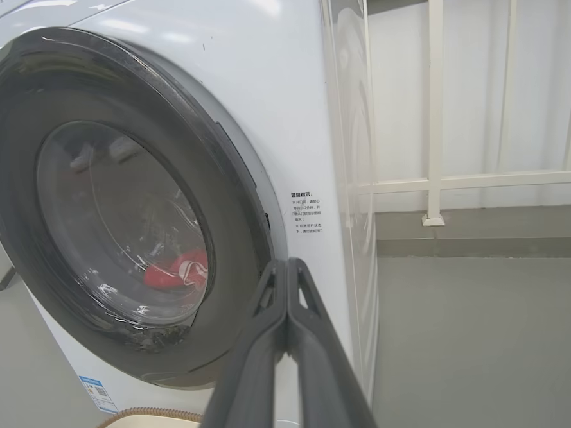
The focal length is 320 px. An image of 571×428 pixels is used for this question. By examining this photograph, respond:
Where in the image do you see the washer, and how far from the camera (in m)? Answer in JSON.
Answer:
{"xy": [277, 114], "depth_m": 0.284}

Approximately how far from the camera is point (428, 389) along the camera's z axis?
23.68 inches

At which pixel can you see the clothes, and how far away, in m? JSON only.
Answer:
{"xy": [178, 271], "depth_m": 0.503}

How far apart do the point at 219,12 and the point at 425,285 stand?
83.8cm

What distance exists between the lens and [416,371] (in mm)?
640

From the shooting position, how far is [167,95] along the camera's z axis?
26.2 cm

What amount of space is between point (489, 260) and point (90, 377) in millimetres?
1045

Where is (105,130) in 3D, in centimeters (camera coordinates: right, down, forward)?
(-23.0, -10.6, 39.0)

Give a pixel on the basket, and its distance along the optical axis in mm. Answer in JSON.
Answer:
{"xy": [142, 413], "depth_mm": 508}

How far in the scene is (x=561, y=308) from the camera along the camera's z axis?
28.48 inches

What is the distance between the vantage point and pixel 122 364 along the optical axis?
1.525ft

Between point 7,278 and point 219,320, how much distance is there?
154.6 centimetres

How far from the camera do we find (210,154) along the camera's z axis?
27.4 centimetres

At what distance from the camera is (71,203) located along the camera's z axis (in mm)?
461

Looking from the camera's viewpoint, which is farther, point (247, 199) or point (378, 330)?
point (378, 330)

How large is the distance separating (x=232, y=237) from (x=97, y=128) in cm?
24.2

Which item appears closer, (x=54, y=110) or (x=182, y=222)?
(x=54, y=110)

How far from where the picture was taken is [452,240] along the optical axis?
943 mm

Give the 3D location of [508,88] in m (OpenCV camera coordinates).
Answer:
(0.598, -0.339, 0.852)

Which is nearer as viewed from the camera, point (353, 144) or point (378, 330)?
point (353, 144)

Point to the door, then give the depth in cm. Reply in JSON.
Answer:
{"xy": [6, 179], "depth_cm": 40.2}
